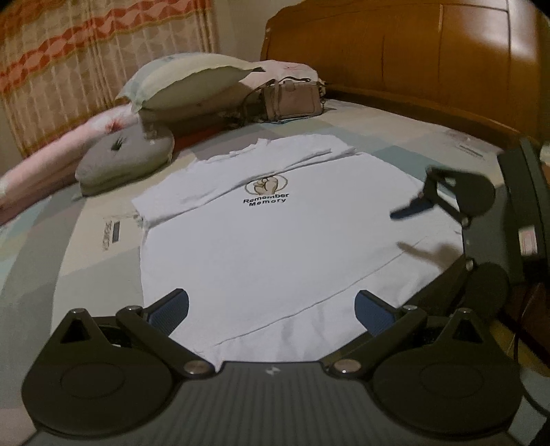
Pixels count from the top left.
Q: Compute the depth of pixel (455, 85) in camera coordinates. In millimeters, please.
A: About 556 mm
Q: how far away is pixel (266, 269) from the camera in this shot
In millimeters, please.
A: About 294 mm
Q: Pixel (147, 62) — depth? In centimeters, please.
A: About 180.2 cm
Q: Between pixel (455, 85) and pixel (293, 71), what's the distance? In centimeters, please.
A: About 67.8 cm
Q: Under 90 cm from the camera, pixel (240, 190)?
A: Yes
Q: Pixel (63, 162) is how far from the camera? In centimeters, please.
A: About 68.1 cm
